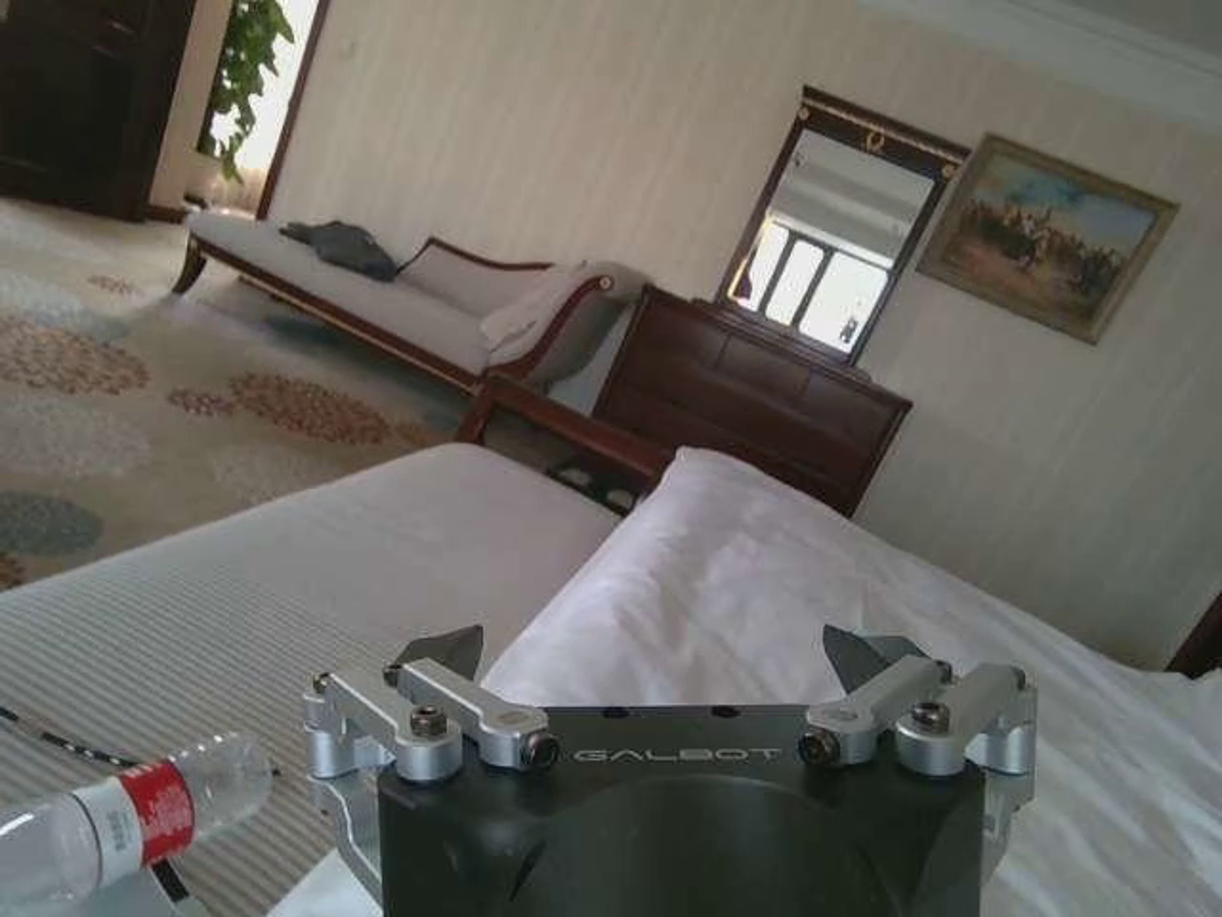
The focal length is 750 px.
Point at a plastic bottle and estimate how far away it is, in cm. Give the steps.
Position in the image: (115, 824)
Opposite edges: (110, 776), (148, 869)
Size in pixels = √((148 − 110)² + (869 − 776)²) = 100 px
Physical size ≈ 6.3 cm
Distance from the camera = focal length × physical size / size in pixels = 750 × 6.3 / 100 = 47.2 cm
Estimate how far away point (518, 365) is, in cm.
293.7
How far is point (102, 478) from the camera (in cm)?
172.5
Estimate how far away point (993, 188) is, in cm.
306.5
